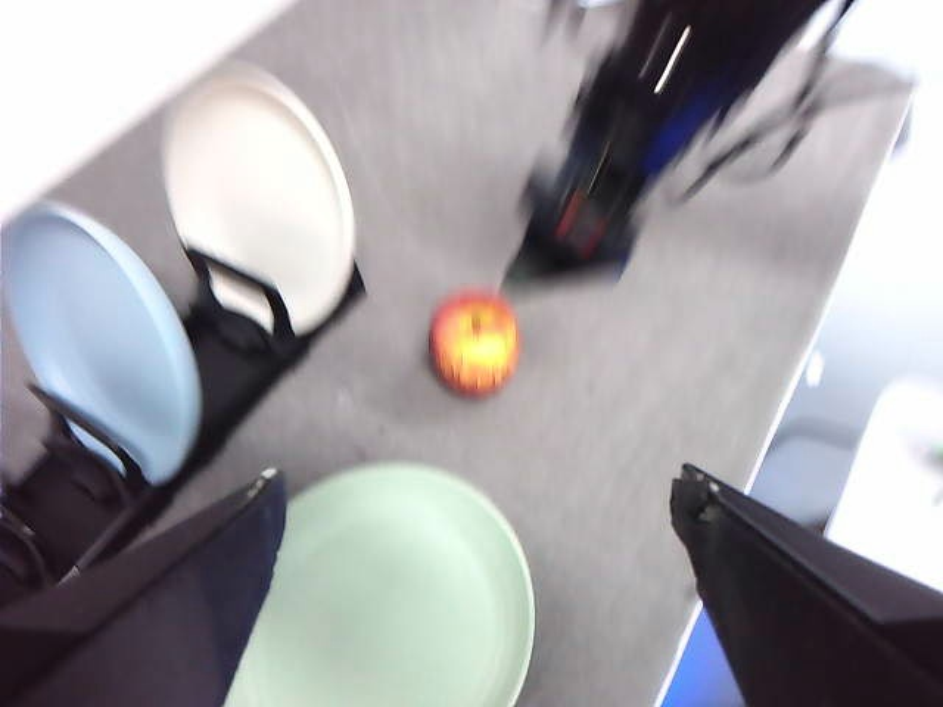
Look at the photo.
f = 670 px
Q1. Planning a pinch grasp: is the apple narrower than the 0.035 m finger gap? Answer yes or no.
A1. No

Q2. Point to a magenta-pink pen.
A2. Not found

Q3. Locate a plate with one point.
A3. (386, 591)

